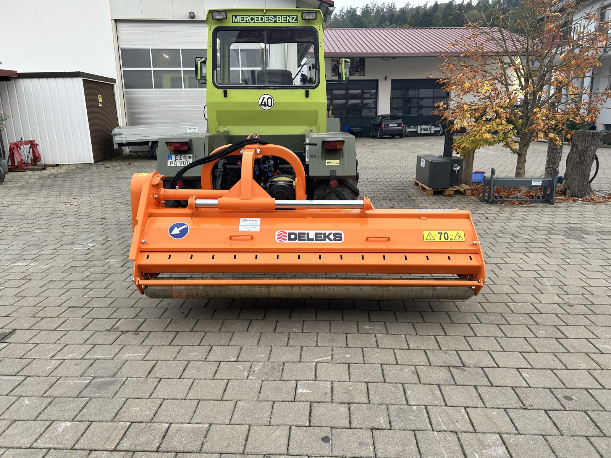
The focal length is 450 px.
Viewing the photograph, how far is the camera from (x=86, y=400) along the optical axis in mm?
2801

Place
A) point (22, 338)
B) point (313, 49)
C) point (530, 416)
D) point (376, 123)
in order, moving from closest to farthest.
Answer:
point (530, 416) < point (22, 338) < point (313, 49) < point (376, 123)

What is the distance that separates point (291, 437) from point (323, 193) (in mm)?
2997

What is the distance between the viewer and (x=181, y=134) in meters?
5.41

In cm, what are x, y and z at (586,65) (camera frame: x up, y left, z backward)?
(289, -496, -800)

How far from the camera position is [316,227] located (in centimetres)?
372

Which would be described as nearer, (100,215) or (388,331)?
(388,331)

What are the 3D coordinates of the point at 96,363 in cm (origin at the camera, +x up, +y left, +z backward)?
(-95, 148, -323)

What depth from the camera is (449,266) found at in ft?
11.8

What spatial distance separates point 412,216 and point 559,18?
22.1 ft

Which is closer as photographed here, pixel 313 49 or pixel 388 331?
pixel 388 331

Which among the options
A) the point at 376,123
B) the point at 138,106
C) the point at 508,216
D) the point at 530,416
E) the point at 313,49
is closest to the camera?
the point at 530,416

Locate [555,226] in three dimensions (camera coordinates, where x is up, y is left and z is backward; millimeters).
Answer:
(31, -3742, -6797)

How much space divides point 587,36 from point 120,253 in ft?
28.0

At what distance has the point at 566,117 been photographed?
27.2 feet

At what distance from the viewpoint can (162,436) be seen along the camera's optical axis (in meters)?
2.50

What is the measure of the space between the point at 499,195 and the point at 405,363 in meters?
6.55

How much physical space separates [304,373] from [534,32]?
8331mm

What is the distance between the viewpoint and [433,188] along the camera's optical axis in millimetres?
8898

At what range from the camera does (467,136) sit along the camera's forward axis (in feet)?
28.4

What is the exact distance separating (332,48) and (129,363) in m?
21.9

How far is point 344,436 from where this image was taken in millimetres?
2490
